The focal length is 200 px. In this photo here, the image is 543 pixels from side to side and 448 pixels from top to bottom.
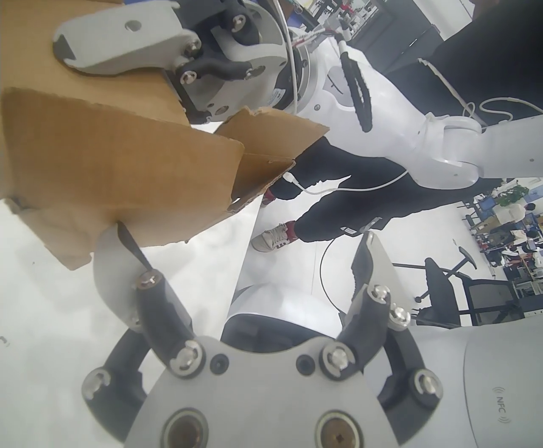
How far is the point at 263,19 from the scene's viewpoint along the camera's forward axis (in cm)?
11.4

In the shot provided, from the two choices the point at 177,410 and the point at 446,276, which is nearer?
the point at 177,410

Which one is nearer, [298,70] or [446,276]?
[298,70]

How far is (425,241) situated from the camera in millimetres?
2773

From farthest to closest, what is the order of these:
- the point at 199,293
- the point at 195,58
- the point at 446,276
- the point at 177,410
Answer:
the point at 446,276 > the point at 199,293 > the point at 195,58 > the point at 177,410

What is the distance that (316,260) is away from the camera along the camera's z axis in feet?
4.836

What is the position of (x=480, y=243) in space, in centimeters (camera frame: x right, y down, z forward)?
(482.6, 43.8, 420.7)

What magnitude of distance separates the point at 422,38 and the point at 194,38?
4.669 meters

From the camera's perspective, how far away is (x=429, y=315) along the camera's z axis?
4.993ft

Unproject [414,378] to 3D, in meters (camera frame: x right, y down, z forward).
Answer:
(0.050, 0.051, 0.063)

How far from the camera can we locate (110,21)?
7.0 centimetres

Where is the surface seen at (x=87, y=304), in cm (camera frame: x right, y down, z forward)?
(-19.3, 8.8, 21.1)

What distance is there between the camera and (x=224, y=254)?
325mm

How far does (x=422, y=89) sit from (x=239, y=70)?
60.9 cm

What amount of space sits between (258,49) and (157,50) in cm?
5.8

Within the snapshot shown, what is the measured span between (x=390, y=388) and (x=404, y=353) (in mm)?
14

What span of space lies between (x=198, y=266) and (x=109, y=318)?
0.118m

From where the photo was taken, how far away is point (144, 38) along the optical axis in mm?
75

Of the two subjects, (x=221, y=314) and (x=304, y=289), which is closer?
(x=221, y=314)

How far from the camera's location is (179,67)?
9.2 centimetres

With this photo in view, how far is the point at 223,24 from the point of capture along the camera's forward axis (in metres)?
0.092

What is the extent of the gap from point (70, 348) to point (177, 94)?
0.258 metres

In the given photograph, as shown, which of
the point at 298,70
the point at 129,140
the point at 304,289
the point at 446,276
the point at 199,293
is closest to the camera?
the point at 129,140
